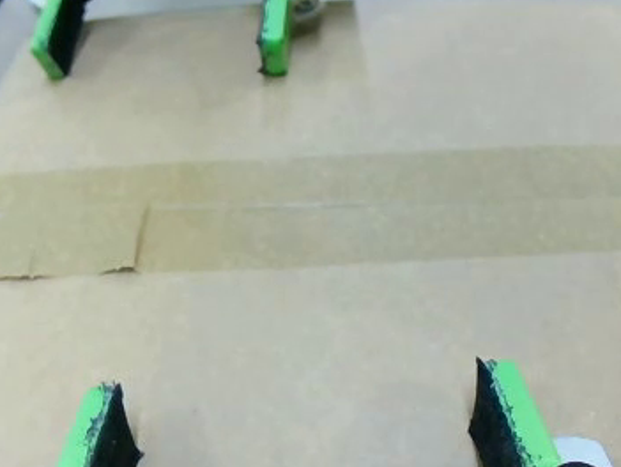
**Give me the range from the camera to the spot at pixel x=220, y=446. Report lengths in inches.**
Depth: 5.8 inches.

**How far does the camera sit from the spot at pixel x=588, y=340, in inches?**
I'd say 6.3 inches.

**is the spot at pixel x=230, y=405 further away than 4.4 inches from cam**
Yes.

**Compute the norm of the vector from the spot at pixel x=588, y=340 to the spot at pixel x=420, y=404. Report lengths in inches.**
roughly 2.0 inches

